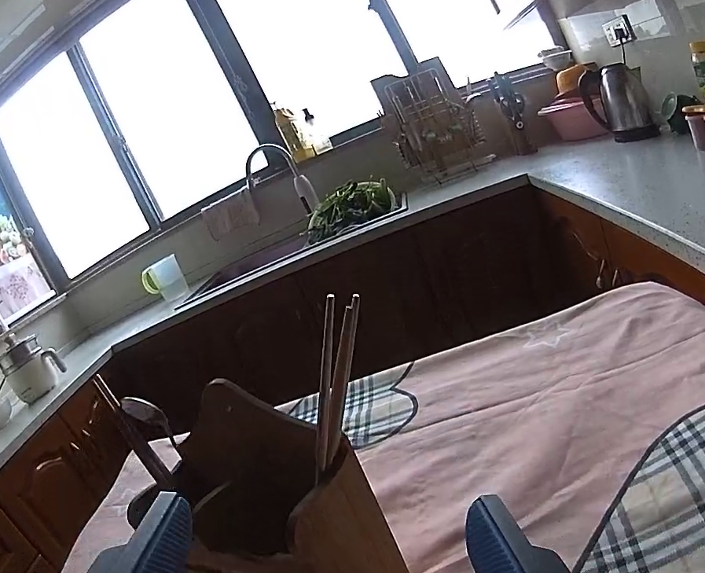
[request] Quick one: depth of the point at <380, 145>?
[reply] approx. 5.8 feet
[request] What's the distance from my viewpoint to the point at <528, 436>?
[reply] approx. 1.2 feet
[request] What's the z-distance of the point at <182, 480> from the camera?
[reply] approx. 1.0 feet
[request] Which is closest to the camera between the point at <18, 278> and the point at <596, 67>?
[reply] the point at <596, 67>
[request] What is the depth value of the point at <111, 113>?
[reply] approx. 6.6 feet
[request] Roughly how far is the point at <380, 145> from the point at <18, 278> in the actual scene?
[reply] approx. 5.9 feet
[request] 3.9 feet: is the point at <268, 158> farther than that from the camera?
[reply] yes
